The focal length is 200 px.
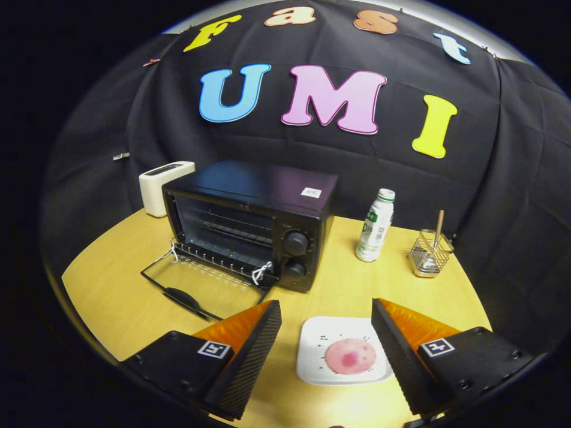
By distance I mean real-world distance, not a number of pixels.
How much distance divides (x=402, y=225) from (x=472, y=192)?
1.343 ft

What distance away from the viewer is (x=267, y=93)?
2.026 ft

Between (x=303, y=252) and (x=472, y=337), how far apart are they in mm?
253

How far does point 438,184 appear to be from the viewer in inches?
24.71

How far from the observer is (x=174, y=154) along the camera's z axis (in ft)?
2.650

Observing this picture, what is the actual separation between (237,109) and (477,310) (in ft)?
3.513

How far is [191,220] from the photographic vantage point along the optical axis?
0.448m

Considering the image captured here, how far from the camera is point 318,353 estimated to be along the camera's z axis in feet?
0.730

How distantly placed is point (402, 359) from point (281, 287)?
12.78 inches

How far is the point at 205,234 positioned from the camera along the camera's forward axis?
469mm

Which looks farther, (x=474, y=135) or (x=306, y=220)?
(x=474, y=135)

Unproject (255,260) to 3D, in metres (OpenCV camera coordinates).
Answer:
(-0.064, 0.108, 0.396)

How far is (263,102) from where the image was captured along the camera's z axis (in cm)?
63.8

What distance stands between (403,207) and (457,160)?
34.9 centimetres

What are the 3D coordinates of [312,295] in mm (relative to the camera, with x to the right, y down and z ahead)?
(44, 178, 341)

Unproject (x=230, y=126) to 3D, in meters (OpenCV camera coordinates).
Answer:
(-0.245, -0.404, 0.708)

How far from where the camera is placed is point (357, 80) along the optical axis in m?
0.516

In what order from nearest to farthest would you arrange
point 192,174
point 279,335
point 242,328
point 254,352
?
1. point 254,352
2. point 242,328
3. point 279,335
4. point 192,174

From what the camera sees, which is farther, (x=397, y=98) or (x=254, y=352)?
(x=397, y=98)

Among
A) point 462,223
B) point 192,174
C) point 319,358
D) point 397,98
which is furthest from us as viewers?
point 462,223

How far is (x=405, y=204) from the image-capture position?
2.319 feet

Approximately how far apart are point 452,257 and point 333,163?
1.871ft
